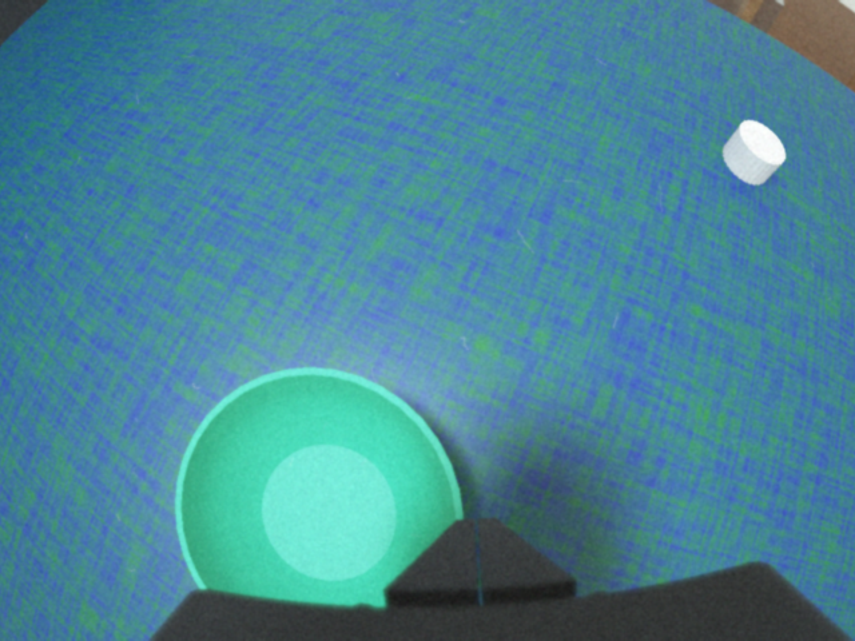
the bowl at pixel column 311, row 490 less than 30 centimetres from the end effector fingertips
Yes.
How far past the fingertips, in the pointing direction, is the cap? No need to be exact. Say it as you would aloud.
Eighteen centimetres.
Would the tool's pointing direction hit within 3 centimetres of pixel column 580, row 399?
No.
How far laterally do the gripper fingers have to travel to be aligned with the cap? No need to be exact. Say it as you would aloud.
Right twenty-one centimetres.
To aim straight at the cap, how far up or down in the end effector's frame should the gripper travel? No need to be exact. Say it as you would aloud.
Up seventeen centimetres.
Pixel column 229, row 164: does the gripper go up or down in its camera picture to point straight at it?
Up.
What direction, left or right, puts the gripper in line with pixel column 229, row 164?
Left.
